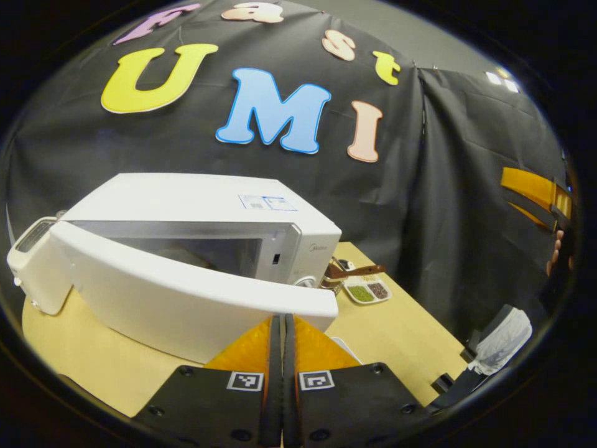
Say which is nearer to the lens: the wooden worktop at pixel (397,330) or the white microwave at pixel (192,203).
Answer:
white microwave
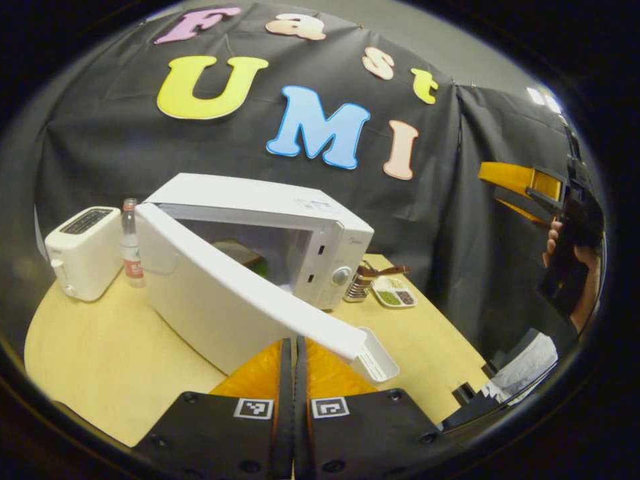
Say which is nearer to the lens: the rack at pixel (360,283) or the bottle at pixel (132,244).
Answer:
bottle
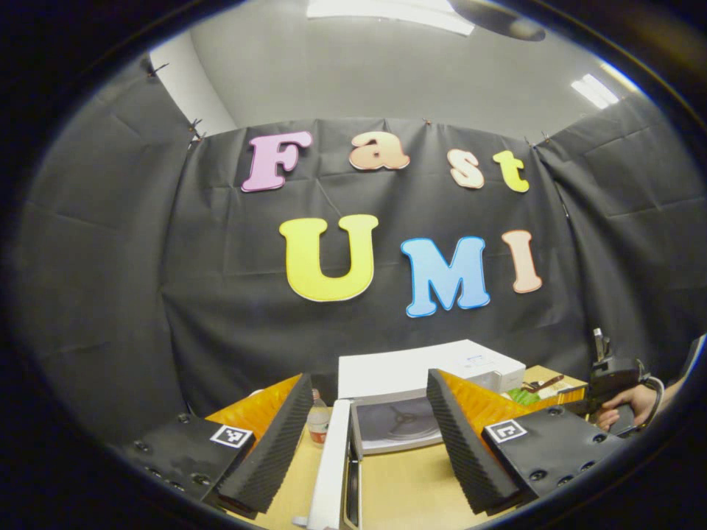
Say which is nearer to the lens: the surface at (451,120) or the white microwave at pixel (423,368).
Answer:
white microwave at pixel (423,368)
